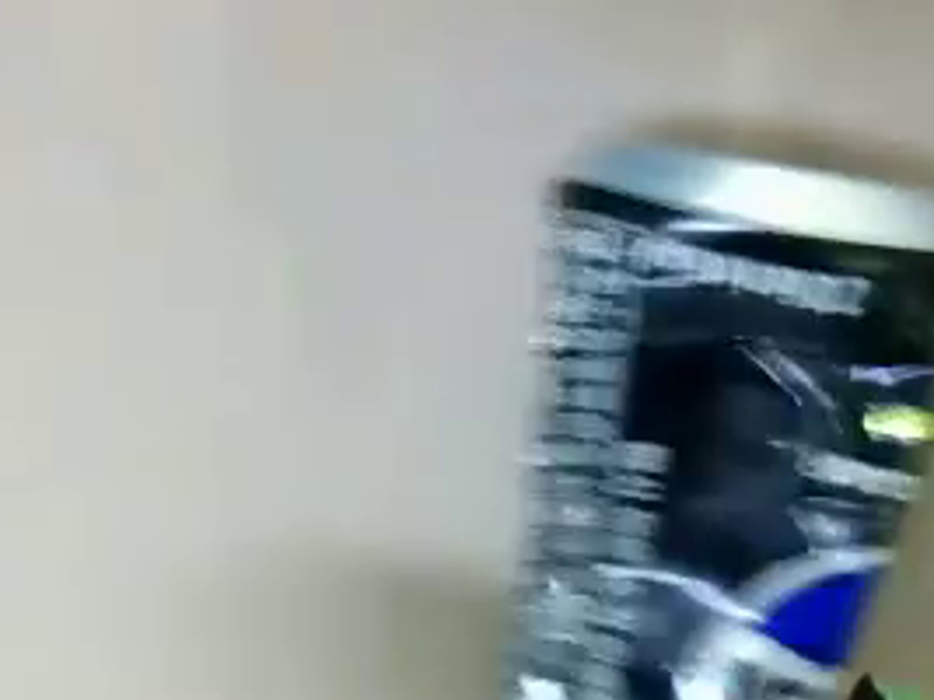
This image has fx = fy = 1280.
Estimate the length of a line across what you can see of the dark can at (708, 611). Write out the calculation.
Real size ~ 4.1 cm
Edge pixels: (522, 579), (853, 637)
Size in pixels = sqrt((853 - 522)**2 + (637 - 579)**2) = 336 px
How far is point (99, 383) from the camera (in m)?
0.212
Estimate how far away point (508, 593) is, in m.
0.199
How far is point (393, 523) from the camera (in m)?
0.202
